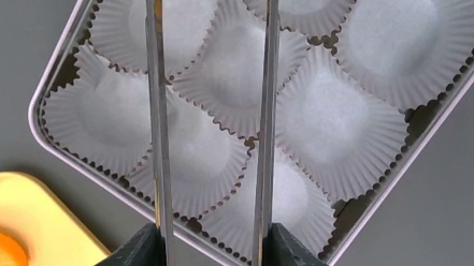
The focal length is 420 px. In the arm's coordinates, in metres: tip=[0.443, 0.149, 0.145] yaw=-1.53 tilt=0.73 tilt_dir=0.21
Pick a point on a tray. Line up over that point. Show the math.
Tray: at (51, 233)
Where the gripper would land: (240, 187)
Gap right in the picture ≈ -0.138 m
Gap up in the picture ≈ -0.043 m
Picture right, in the arm's axes = (cos(yaw), sin(yaw)) = (cos(-1.53), sin(-1.53)) = (0.041, -0.999)
Picture up, in the arm's axes = (-sin(yaw), cos(yaw)) = (0.999, 0.041)
Move = gap right × picture right + gap up × picture up = -0.138 × (0.041, -0.999) + (-0.043) × (0.999, 0.041) = (-0.049, 0.136) m
Goal = tip + move = (0.443, 0.149) + (-0.049, 0.136) = (0.394, 0.285) m
Length of the move = √((-0.049)² + 0.136²) = 0.145 m
Already lined up (within 0.02 m)? 0.145 ≥ 0.02, so no
